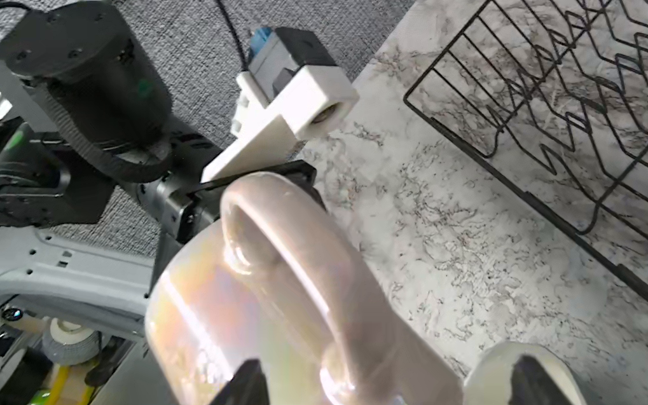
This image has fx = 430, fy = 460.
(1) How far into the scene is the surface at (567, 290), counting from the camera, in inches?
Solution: ~14.7 in
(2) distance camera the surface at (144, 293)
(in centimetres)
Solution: ~49.9 cm
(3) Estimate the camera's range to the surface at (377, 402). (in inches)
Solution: ~5.8 in
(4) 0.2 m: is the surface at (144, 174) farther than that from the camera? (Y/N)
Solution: Y
